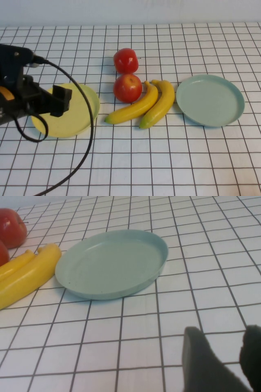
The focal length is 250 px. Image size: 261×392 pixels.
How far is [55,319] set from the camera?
0.36 meters

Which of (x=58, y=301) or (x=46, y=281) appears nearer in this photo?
(x=58, y=301)

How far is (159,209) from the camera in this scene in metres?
0.60

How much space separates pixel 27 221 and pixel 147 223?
348mm

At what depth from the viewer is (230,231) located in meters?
0.46

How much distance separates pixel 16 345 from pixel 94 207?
47.0 centimetres

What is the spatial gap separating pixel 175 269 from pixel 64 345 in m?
0.21

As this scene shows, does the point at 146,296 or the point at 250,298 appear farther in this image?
the point at 146,296

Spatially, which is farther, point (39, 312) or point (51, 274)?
point (51, 274)

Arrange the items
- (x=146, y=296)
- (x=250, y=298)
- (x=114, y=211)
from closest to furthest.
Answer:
(x=250, y=298) → (x=146, y=296) → (x=114, y=211)

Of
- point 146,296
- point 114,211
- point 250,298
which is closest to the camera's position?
point 250,298

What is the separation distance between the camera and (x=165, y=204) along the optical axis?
61.3 cm

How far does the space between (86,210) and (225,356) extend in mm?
553

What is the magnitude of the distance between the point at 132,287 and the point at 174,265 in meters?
0.10

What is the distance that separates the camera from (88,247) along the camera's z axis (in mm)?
485

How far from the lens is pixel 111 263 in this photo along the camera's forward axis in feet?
1.45

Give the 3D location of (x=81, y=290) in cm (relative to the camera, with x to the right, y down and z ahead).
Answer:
(-7.6, -1.3, 39.1)

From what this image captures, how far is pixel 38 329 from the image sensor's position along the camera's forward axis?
13.69 inches

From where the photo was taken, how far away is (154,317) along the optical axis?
325mm

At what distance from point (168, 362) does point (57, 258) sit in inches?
11.15

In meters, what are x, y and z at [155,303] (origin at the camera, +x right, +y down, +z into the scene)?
(0.036, 0.007, 0.346)

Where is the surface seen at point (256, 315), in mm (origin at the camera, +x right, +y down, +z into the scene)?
(152, 19, 299)

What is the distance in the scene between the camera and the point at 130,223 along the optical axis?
0.57 meters
